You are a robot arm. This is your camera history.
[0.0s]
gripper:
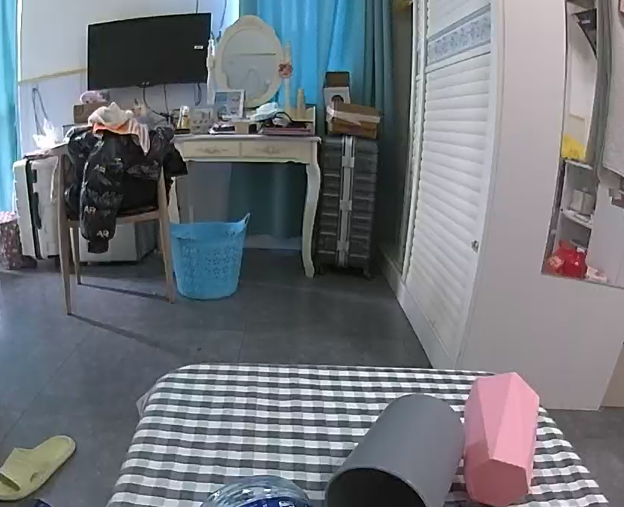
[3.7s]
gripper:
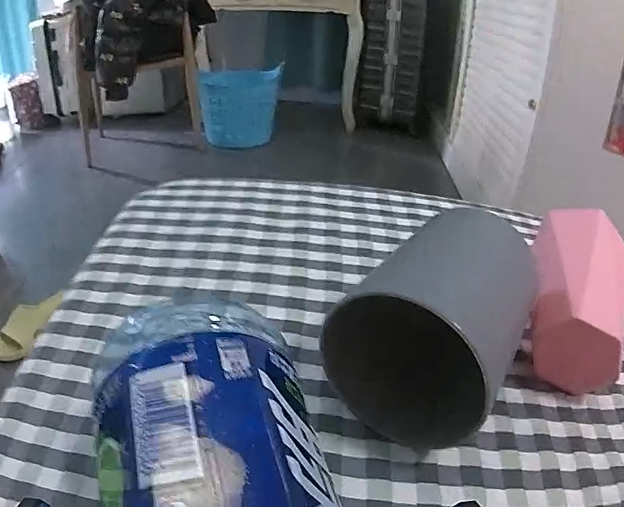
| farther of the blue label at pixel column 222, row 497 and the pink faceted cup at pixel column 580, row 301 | pink faceted cup |
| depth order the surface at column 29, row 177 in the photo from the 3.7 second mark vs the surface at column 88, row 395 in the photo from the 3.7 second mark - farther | surface at column 29, row 177 in the photo from the 3.7 second mark |
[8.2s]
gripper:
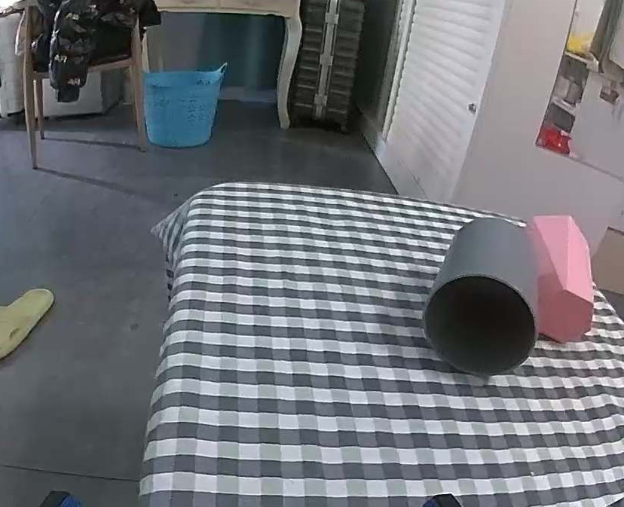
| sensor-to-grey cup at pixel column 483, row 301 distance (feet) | 1.0 |
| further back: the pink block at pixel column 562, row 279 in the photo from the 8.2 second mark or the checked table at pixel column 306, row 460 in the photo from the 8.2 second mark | pink block |
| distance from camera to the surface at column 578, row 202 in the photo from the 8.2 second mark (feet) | 4.2 |
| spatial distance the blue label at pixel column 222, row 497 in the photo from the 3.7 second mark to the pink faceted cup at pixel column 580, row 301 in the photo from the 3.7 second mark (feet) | 0.6 |
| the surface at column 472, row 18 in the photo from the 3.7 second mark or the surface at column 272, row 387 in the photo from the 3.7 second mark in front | surface at column 272, row 387 in the photo from the 3.7 second mark |
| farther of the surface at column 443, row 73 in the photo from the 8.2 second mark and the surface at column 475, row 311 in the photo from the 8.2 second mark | surface at column 443, row 73 in the photo from the 8.2 second mark |
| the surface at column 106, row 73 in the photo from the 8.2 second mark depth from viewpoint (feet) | 6.9 |
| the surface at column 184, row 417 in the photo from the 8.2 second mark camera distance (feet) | 0.7 |
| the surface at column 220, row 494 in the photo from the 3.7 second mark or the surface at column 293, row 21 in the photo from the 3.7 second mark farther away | surface at column 293, row 21 in the photo from the 3.7 second mark |
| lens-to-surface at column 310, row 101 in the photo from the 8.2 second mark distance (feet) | 7.3 |
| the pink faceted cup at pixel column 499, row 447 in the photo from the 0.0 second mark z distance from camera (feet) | 0.9 |
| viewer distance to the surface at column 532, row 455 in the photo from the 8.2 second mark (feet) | 0.7 |
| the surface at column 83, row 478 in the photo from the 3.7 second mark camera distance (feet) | 0.5 |
